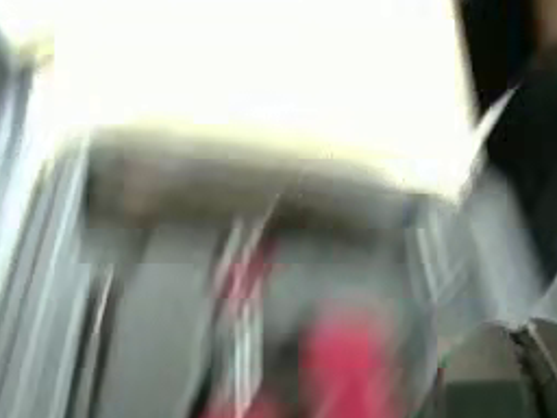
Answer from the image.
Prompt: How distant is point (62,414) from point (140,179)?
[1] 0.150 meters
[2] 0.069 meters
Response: [2] 0.069 meters

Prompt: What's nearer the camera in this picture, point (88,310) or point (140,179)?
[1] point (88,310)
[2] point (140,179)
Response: [1] point (88,310)

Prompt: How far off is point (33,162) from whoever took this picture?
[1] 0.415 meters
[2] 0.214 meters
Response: [2] 0.214 meters

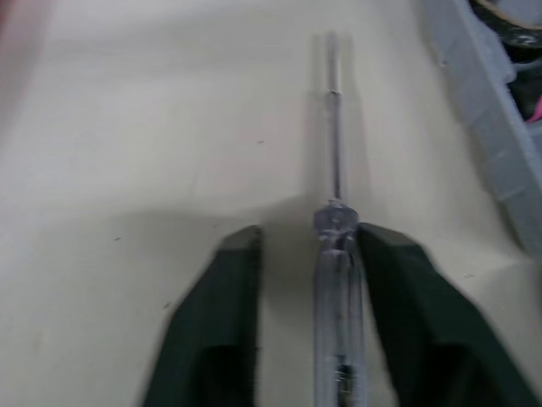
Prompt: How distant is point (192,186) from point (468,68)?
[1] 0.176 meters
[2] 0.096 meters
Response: [2] 0.096 meters

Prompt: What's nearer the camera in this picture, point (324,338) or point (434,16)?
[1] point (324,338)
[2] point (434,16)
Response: [1] point (324,338)

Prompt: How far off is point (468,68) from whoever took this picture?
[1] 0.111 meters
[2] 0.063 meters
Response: [1] 0.111 meters

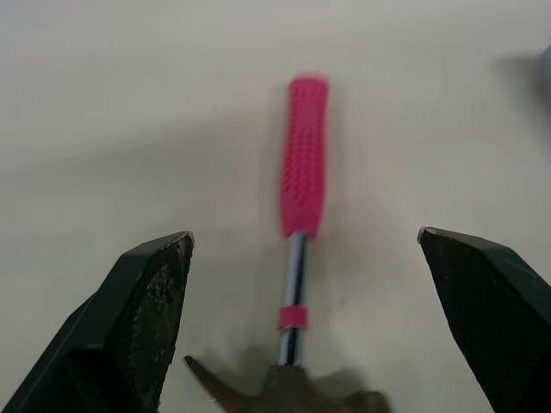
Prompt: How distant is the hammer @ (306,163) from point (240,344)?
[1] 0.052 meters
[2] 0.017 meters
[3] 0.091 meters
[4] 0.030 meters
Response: [3] 0.091 meters

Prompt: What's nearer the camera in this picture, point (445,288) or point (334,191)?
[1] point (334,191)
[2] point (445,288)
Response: [2] point (445,288)

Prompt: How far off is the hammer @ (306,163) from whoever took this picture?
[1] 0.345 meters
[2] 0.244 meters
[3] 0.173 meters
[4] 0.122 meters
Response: [3] 0.173 meters

